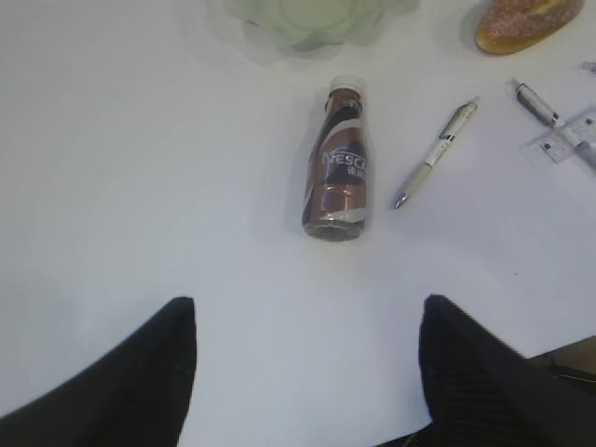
Query: Hey, how wide's the coffee at x=340, y=163? [millimeters]
Result: About 54 mm.
Query: Please estimate the real-world length of the coffee at x=340, y=163, taking its longest visible dimension. [millimeters]
Result: About 166 mm.
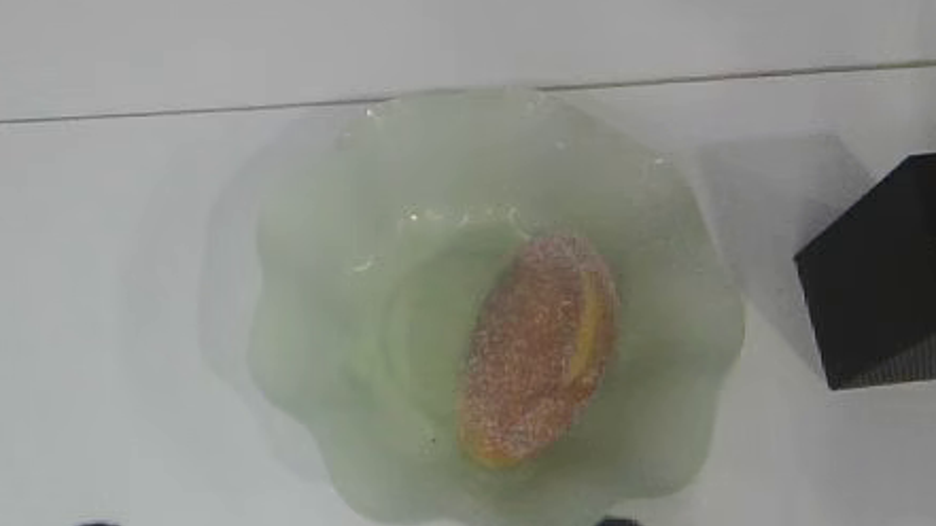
Query: Hey, how wide's the bread at x=535, y=351? [millimeters]
Result: About 60 mm.
Query: Please estimate the real-world length of the bread at x=535, y=351, taking its longest visible dimension. [millimeters]
Result: About 114 mm.
